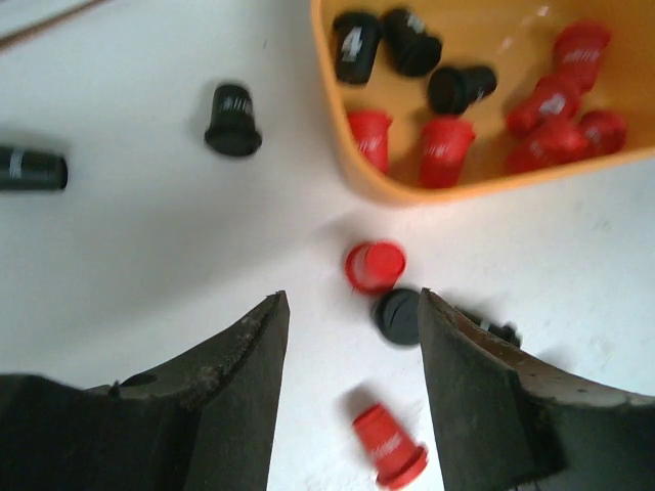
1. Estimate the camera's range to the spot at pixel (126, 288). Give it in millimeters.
250 millimeters
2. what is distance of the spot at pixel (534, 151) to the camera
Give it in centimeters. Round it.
27 centimeters
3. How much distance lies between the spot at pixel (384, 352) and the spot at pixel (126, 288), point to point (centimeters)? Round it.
17 centimeters
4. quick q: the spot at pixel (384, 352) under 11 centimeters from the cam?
no
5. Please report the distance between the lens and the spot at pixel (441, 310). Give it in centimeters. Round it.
12 centimeters
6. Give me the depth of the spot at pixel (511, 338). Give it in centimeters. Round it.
25 centimeters
